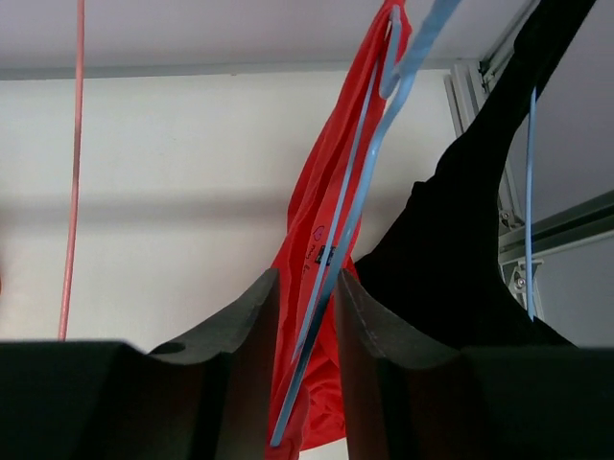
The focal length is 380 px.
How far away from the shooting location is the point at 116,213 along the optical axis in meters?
0.547

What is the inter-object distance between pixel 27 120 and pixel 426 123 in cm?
63.2

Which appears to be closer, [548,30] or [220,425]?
[220,425]

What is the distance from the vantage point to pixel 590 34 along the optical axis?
1.532 feet

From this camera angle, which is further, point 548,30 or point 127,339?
point 127,339

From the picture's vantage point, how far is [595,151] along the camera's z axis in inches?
18.22

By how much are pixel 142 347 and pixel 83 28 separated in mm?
452

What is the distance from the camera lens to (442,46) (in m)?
0.620

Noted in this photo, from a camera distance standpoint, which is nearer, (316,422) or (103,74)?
(316,422)

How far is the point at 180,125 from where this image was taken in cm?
58.8

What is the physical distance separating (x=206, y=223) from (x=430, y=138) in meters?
0.379

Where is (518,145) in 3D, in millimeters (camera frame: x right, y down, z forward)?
(342, -146, 603)

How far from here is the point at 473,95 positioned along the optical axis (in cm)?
60.6

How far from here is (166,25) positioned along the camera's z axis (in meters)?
0.543

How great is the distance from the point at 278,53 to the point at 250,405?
0.630m

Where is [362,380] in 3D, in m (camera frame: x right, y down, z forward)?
(0.010, 0.027, 0.068)

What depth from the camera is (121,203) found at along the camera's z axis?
55.1 cm

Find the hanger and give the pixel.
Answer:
[357, 206]
